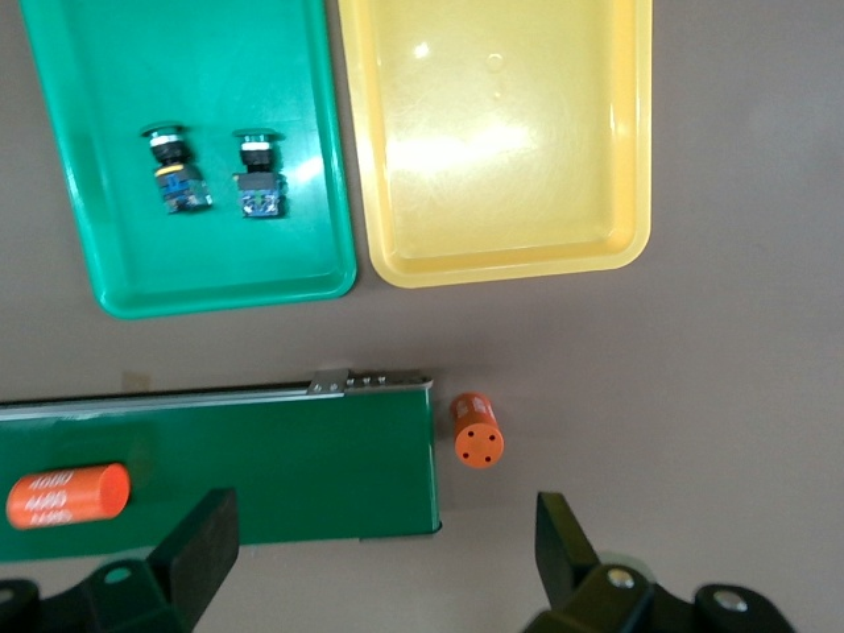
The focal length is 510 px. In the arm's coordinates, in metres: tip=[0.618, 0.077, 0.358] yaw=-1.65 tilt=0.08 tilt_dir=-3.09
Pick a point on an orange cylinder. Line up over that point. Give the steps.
Orange cylinder: at (74, 495)
Spot straight below the gripper: (407, 310)
Error right in the image ≈ -0.297 m
Error up in the image ≈ -0.144 m
Image right, in the arm's axes = (cos(yaw), sin(yaw)) = (cos(-1.65), sin(-1.65)) = (-0.079, -0.997)
Image up, in the arm's axes = (-sin(yaw), cos(yaw)) = (0.997, -0.079)
Move = error right × image right + error up × image up = -0.297 × (-0.079, -0.997) + (-0.144) × (0.997, -0.079) = (-0.120, 0.307) m
Goal = tip + move = (0.618, 0.077) + (-0.120, 0.307) = (0.498, 0.384) m
Length of the move = √((-0.120)² + 0.307²) = 0.330 m
Lined up before moving (within 0.02 m)? 0.330 ≥ 0.02, so no
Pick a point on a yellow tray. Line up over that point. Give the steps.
Yellow tray: at (503, 111)
Spot straight below the gripper: (407, 310)
Error right in the image ≈ 0.093 m
Error up in the image ≈ 0.188 m
Image right, in the arm's axes = (cos(yaw), sin(yaw)) = (cos(-1.65), sin(-1.65)) = (-0.079, -0.997)
Image up, in the arm's axes = (-sin(yaw), cos(yaw)) = (0.997, -0.079)
Move = error right × image right + error up × image up = 0.093 × (-0.079, -0.997) + 0.188 × (0.997, -0.079) = (0.180, -0.108) m
Goal = tip + move = (0.618, 0.077) + (0.180, -0.108) = (0.798, -0.031) m
Length of the move = √(0.180² + (-0.108)²) = 0.210 m
Lined up before moving (within 0.02 m)? 0.210 ≥ 0.02, so no
